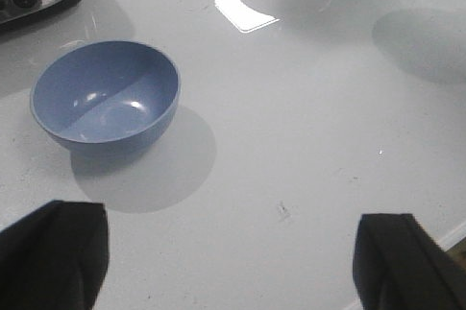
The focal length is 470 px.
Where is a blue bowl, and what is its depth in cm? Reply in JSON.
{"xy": [105, 100], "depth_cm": 49.0}
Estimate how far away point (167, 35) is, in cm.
57.4
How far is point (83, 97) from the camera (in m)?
0.481
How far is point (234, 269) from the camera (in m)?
0.381
